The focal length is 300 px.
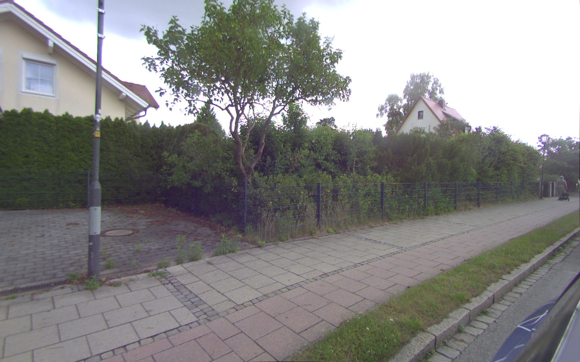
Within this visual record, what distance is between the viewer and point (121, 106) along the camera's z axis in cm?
1419

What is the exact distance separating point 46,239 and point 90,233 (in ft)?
2.30

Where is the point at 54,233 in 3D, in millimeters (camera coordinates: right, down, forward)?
(-4491, 1048, 5811)

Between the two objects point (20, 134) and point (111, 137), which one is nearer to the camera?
point (20, 134)

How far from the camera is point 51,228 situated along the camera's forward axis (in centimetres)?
610

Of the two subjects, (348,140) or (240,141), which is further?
(348,140)

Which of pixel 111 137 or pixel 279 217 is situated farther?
pixel 111 137

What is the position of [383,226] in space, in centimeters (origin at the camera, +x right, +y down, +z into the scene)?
(247, 119, 758)

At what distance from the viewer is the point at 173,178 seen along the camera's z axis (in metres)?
6.65

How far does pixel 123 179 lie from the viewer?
9.67m

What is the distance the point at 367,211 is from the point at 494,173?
1083 cm

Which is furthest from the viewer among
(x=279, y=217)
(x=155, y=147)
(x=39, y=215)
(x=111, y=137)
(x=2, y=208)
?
(x=155, y=147)

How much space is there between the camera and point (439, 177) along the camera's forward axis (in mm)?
11512

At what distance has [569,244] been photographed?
22.1 ft

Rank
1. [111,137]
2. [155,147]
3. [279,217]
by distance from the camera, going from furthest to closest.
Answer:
1. [155,147]
2. [111,137]
3. [279,217]

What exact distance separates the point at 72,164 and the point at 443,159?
12587 millimetres

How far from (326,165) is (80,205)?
7.42 m

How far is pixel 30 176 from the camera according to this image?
816 cm

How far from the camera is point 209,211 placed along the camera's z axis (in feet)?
26.1

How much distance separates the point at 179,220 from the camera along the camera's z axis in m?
7.31

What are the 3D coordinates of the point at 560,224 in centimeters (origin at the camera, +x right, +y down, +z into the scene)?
(773, 129, 846)

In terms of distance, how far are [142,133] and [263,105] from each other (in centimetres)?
684

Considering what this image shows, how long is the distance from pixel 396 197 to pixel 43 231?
8862 millimetres
